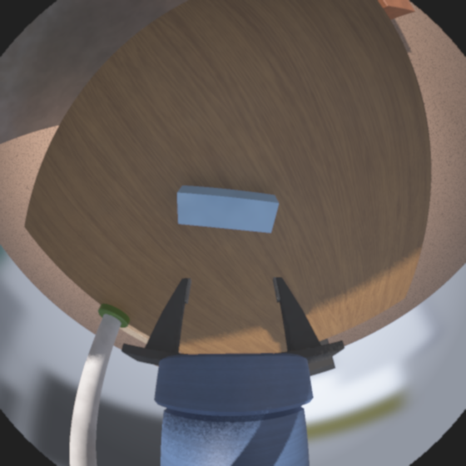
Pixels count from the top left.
Is the spot at <265, 48> left or right of the gripper, and by how much (cm)? Round it. Write numbers in words.
Answer: three centimetres to the right
Is the spot at <144, 309> left or right of the gripper, and by how much (cm)? Round it. Write numbers in words.
Answer: nineteen centimetres to the left
Is the spot at <263, 84> left or right of the gripper, and by how much (cm)? Round it. Write numbers in words.
Answer: three centimetres to the right
Forward distance along the gripper's axis, fingertips to the spot at <263, 84> (cm)? Round it. Write numbers in words.
Answer: ten centimetres
How much further along its pointing direction must the tool tip go to reach the level of the block at pixel <226, 208> (cm)? Round it. Write numbers in words.
Answer: seven centimetres
Teleop check — nudging the hand 5 centimetres forward, would it still be short of the spot at <144, 309>? True or false?
Answer: true
